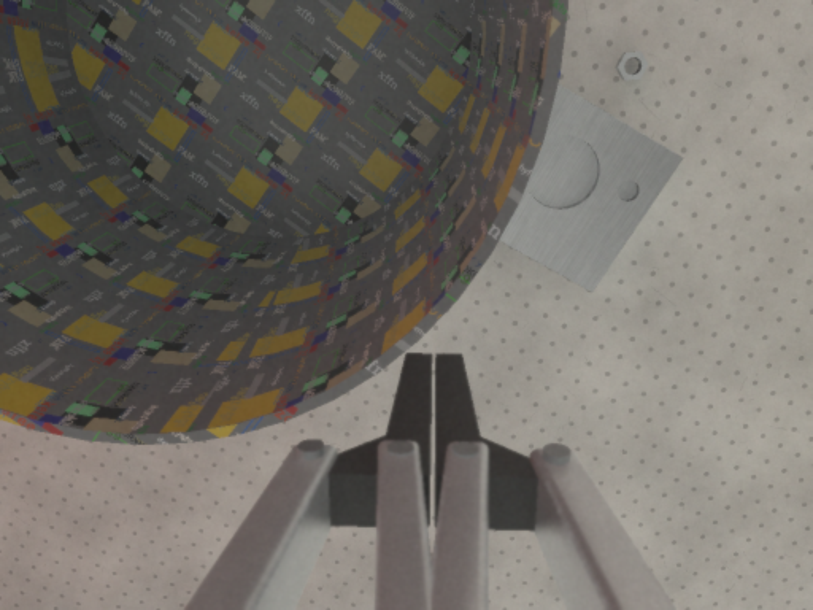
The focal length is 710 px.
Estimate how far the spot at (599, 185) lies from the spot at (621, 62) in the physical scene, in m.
0.06
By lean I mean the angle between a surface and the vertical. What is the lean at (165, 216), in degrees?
7
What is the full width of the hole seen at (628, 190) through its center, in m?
0.01
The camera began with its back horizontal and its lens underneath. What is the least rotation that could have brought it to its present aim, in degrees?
19
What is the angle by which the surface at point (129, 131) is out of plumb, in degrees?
90
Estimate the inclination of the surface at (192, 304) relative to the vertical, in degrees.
4
